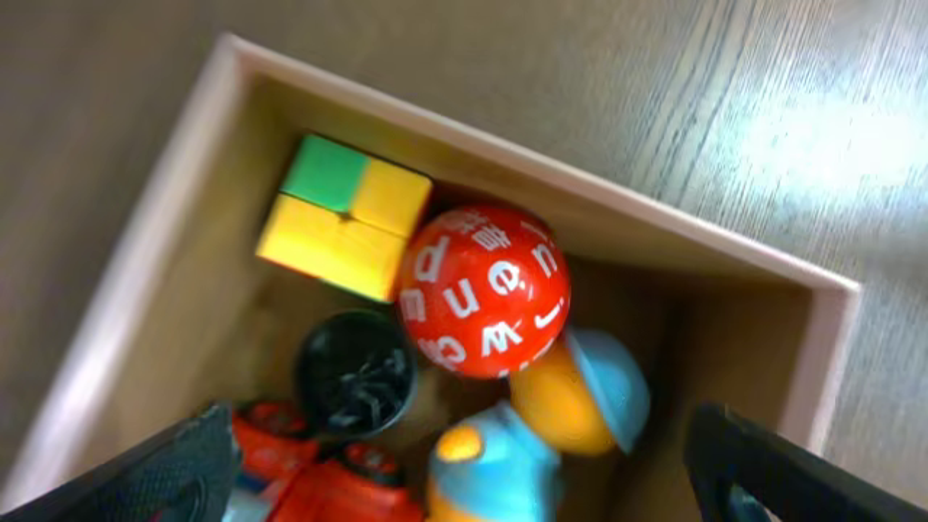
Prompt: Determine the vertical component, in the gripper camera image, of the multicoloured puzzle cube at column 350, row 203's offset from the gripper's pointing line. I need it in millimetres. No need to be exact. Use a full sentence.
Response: In the wrist camera image, the vertical offset of the multicoloured puzzle cube at column 350, row 203 from the gripper's pointing line is 14 mm up.

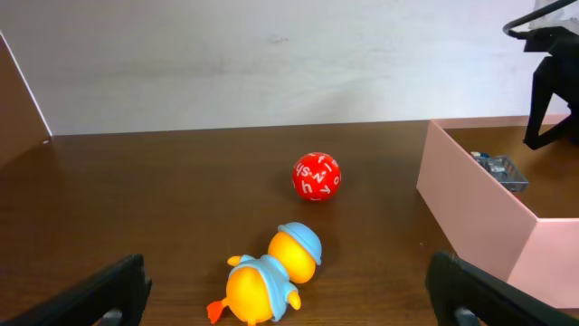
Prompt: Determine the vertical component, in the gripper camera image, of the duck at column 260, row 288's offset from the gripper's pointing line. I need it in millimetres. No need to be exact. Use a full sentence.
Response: In the wrist camera image, the vertical offset of the duck at column 260, row 288 from the gripper's pointing line is 124 mm down.

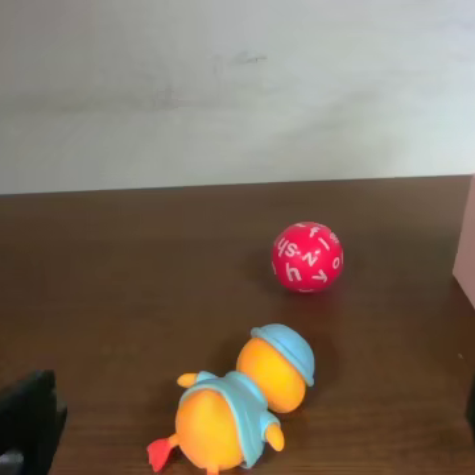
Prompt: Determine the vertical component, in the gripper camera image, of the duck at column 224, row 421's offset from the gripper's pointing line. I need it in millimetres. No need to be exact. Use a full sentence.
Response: In the wrist camera image, the vertical offset of the duck at column 224, row 421 from the gripper's pointing line is 124 mm down.

